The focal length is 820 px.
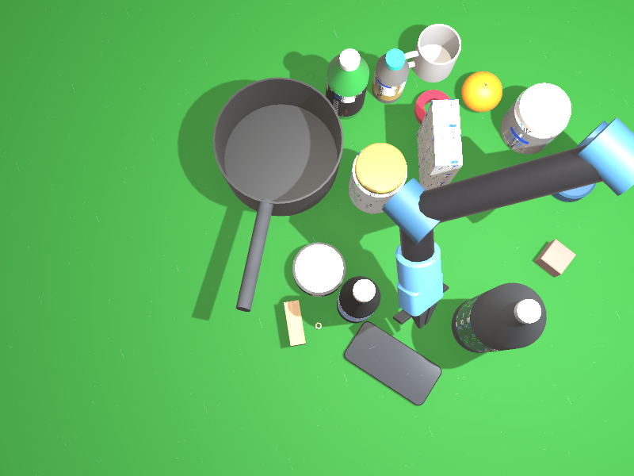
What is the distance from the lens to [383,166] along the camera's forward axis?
3.966 feet

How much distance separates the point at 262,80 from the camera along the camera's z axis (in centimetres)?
126.8

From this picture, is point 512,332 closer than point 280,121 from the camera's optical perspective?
Yes

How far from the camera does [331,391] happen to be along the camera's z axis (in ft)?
4.278

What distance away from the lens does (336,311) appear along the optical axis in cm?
132.5

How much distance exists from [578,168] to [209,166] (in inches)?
25.42

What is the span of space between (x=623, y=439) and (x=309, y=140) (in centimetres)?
69.6

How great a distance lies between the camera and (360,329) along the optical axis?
1.312 metres

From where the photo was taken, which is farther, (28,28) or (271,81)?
(28,28)

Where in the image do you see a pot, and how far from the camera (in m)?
[276, 156], 1.362 m

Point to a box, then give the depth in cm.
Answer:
[440, 143], 119.3 cm

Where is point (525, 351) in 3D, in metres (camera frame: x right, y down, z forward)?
(0.336, 0.182, 1.317)

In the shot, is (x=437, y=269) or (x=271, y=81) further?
(x=271, y=81)

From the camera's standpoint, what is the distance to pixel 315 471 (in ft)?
4.212

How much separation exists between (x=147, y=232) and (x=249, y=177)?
0.624ft

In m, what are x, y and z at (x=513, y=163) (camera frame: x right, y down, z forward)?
(0.329, -0.124, 1.367)

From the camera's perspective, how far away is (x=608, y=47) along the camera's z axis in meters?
1.402

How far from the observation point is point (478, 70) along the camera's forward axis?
1.394 metres

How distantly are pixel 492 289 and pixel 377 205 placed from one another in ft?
0.844
